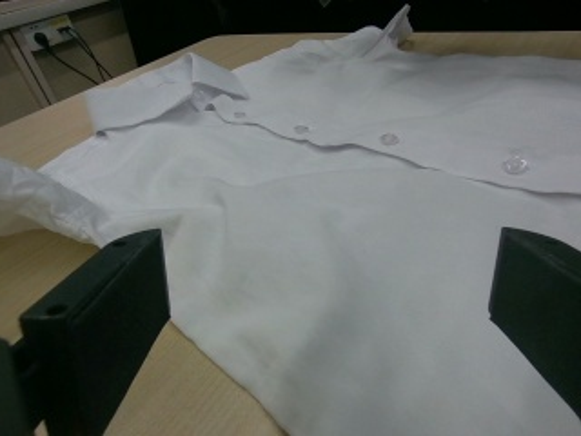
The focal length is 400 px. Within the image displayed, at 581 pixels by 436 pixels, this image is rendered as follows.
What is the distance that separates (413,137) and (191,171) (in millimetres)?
154

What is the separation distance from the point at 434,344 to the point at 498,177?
11.6 cm

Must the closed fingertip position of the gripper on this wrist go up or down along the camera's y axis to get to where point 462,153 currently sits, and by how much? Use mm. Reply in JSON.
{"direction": "up", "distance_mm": 47}

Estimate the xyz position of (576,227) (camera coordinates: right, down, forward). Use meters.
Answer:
(0.128, 0.004, 0.172)

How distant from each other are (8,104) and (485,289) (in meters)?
1.664

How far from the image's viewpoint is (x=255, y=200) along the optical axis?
235mm

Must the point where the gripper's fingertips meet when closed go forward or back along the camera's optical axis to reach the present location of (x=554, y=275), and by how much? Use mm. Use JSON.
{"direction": "back", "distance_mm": 36}

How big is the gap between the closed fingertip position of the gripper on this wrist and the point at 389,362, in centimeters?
5.4

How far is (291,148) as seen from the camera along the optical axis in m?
0.281

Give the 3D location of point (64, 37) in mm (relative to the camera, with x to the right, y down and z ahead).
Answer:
(-818, -655, 1430)

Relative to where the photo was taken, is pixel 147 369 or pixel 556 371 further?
pixel 147 369

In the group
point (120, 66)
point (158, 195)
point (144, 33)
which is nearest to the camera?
point (158, 195)

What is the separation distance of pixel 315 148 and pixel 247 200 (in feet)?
0.228

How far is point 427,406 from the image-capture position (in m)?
0.123

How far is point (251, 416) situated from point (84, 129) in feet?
1.157

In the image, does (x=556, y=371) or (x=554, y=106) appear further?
(x=554, y=106)

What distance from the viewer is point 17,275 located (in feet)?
0.711

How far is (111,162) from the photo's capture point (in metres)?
0.307

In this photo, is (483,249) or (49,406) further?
(483,249)

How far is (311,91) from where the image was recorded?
1.188 feet

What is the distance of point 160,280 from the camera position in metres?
0.092

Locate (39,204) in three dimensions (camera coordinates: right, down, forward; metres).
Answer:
(-0.129, -0.007, 0.203)

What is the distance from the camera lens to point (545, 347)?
0.080 m

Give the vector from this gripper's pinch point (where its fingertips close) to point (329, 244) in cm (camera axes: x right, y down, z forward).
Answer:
(0.7, 0.5, 7.9)

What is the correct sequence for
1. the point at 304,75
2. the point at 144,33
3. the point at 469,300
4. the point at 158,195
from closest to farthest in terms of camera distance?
the point at 469,300
the point at 158,195
the point at 304,75
the point at 144,33

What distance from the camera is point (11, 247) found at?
0.239 meters
